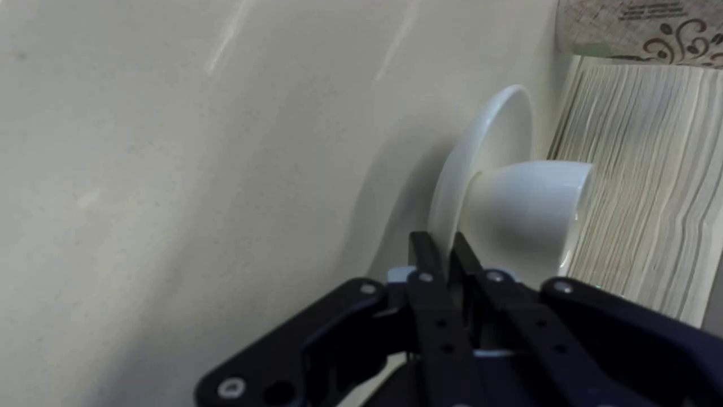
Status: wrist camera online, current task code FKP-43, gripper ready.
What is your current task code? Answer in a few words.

FKP-43

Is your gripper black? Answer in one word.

Yes

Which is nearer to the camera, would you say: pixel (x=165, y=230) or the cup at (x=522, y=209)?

pixel (x=165, y=230)

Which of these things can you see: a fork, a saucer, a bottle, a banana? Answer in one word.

Saucer

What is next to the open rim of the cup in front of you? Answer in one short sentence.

A stack of thin, pale sheets is next to the cup's rim.

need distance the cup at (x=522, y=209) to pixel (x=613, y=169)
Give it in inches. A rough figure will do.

9 inches

